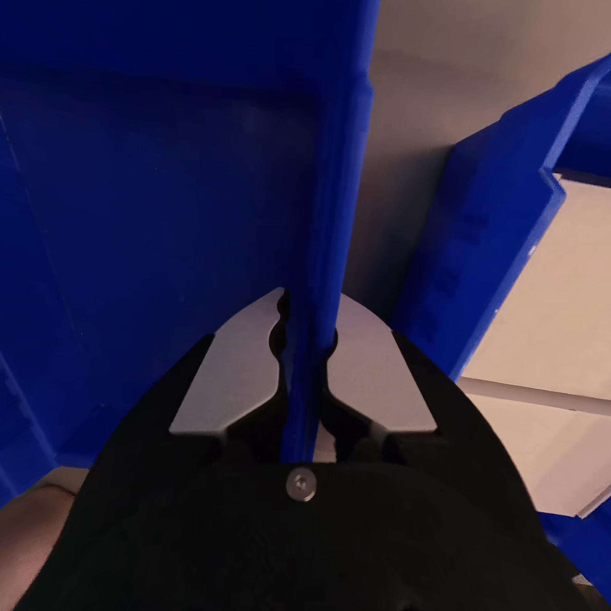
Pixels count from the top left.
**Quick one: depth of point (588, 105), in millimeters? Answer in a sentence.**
Point (588, 105) sits 81 mm from the camera.

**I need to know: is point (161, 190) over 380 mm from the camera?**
no

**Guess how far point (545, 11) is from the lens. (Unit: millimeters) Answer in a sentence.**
The range from the camera to point (545, 11) is 122 mm.

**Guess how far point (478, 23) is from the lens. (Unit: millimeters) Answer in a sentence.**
The distance from the camera to point (478, 23) comes out to 125 mm.

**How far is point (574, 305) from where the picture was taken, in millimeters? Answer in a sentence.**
Looking through the camera, point (574, 305) is about 125 mm away.

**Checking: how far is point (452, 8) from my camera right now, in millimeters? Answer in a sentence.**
Measured from the camera, point (452, 8) is 123 mm away.

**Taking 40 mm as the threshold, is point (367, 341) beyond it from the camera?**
yes

